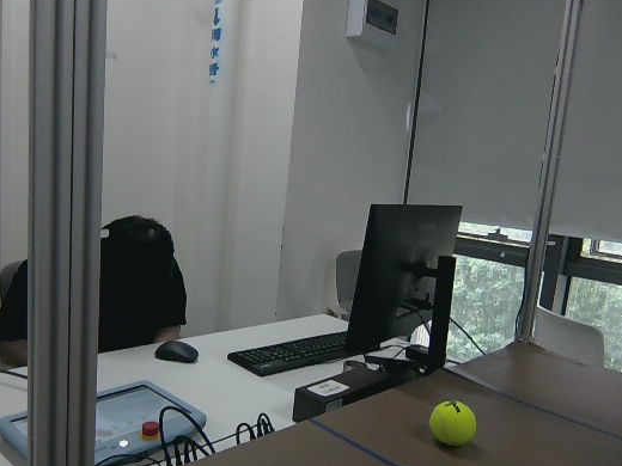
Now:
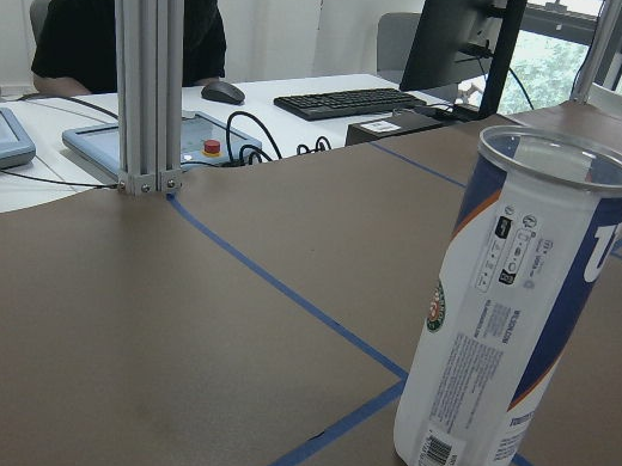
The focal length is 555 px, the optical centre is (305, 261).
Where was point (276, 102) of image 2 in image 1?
[230, 357]
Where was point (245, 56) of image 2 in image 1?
[213, 294]
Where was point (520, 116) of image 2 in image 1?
[468, 366]
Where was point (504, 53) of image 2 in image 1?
[442, 305]
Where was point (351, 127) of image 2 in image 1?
[297, 391]
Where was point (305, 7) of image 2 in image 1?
[267, 250]
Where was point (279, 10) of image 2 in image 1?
[243, 253]
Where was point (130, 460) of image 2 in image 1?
out of view
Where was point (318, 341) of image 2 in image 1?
out of view
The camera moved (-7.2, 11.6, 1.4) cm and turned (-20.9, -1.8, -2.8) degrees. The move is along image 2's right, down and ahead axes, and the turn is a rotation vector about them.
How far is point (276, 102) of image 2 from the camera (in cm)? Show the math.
In image 1: (230, 357)
Lens distortion: small
With the camera's turn undone = (230, 357) rotated by (20.9, 1.8, 2.8) degrees = (248, 149)
Parallax in y = 149 − 102 = 47 px
Pixels from centre = 149 − 261 = -112 px
Depth = (focal length × move down − pixels from centre × move ahead) ÷ parallax = (555 × 11.6 − (-112) × 1.4) ÷ 47 = (6438 − (-156.8)) ÷ 47 = 6594.8 ÷ 47 = 140.3 cm
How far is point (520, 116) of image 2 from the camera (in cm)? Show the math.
In image 1: (468, 366)
Lens distortion: small
With the camera's turn undone = (468, 366) rotated by (20.9, 1.8, 2.8) degrees = (486, 170)
Parallax in y = 170 − 116 = 54 px
Pixels from centre = 170 − 261 = -91 px
Depth = (focal length × move down − pixels from centre × move ahead) ÷ parallax = (555 × 11.6 − (-91) × 1.4) ÷ 54 = (6438 − (-127.4)) ÷ 54 = 6565.4 ÷ 54 = 121.6 cm
